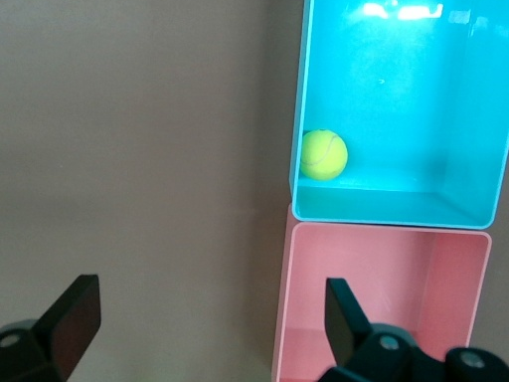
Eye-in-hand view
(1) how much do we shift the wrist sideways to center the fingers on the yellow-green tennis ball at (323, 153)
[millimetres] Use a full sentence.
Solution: Relative to the jaws, the side-to-side position of the yellow-green tennis ball at (323, 153) is 115 millimetres right.
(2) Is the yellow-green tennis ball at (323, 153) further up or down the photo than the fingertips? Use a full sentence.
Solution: The yellow-green tennis ball at (323, 153) is further up in the photo.
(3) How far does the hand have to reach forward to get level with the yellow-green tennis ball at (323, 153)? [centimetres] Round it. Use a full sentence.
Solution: Looking down the gripper's axis, the fingertips are behind the yellow-green tennis ball at (323, 153) by 31 centimetres.
